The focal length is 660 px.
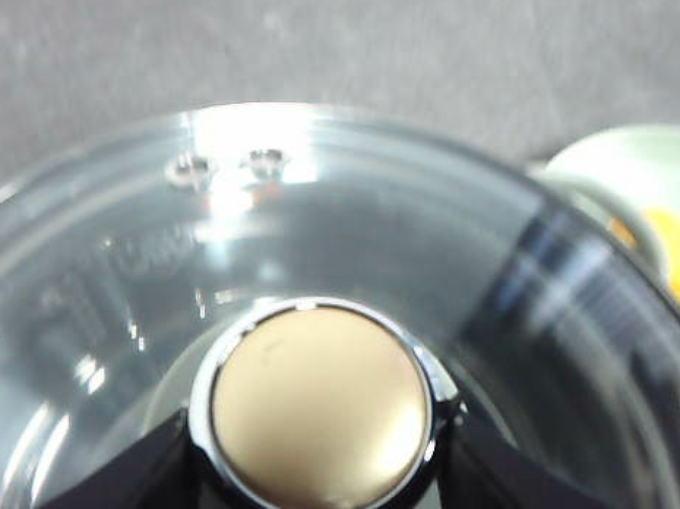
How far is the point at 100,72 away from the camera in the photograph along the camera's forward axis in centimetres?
40.2

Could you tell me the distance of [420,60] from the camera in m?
0.43

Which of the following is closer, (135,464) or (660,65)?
(135,464)

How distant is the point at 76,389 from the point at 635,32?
1.414ft

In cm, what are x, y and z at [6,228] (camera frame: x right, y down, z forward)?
(-10.2, -0.8, 20.1)

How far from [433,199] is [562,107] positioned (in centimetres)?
23.9

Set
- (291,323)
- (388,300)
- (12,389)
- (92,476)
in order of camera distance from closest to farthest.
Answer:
1. (92,476)
2. (291,323)
3. (12,389)
4. (388,300)

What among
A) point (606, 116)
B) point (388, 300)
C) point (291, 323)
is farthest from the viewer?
point (606, 116)

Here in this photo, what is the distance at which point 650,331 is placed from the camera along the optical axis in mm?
201

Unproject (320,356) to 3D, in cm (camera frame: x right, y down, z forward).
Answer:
(-0.3, 1.7, 11.2)

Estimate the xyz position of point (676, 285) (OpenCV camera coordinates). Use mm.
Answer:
(164, 16, 331)

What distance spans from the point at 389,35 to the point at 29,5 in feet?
0.75

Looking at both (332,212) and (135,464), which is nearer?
(135,464)

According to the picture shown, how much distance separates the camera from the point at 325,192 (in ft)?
0.74

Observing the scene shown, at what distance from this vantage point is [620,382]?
0.656 feet

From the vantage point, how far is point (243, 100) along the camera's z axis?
0.40 metres

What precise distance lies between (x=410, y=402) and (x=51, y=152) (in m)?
0.32

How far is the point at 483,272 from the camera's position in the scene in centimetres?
22.3

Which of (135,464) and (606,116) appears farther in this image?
(606,116)

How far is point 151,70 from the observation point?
40.7 cm

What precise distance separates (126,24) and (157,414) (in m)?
0.33

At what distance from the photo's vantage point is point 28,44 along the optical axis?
0.41 metres

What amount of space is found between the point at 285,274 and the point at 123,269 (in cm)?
5.4
